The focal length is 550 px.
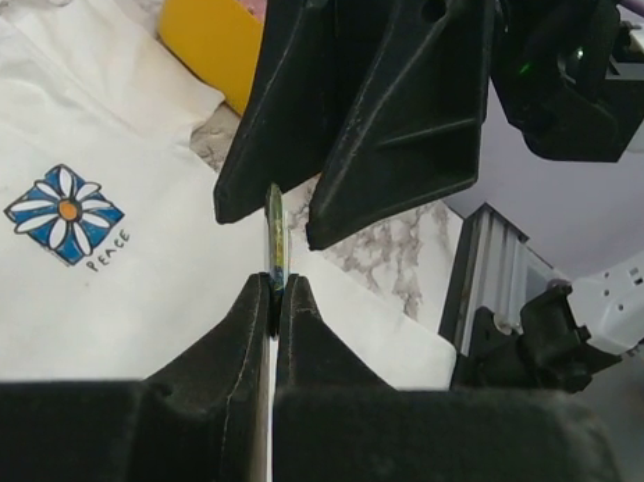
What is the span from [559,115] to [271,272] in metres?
0.204

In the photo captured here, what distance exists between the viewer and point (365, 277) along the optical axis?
60.8 centimetres

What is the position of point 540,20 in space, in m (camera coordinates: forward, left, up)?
(0.255, -0.103, 0.105)

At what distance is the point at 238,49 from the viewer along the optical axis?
569 millimetres

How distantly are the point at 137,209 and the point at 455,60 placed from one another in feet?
1.186

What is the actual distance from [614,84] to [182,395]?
278 millimetres

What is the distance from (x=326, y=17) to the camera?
200 millimetres

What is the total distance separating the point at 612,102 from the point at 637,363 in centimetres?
68.2

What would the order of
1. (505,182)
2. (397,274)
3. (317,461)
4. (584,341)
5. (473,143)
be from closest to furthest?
(317,461)
(473,143)
(584,341)
(397,274)
(505,182)

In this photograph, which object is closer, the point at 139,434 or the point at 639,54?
the point at 139,434

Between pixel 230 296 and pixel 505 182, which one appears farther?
pixel 505 182

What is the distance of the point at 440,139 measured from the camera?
0.641ft

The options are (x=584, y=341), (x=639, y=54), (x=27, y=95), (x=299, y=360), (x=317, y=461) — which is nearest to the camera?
(x=317, y=461)

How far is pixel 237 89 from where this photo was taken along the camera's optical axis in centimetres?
60.4

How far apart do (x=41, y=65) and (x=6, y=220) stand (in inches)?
6.72

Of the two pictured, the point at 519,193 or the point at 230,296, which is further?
the point at 519,193

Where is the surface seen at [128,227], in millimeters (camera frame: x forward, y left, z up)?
(463, 167, 12)

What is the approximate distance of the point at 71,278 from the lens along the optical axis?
16.08 inches

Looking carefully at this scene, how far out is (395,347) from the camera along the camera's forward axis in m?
0.571

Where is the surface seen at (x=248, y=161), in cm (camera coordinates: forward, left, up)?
(17.4, 2.4, 2.6)

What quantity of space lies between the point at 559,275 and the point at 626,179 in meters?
0.181

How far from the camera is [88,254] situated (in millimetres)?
427

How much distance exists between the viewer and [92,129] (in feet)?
1.614
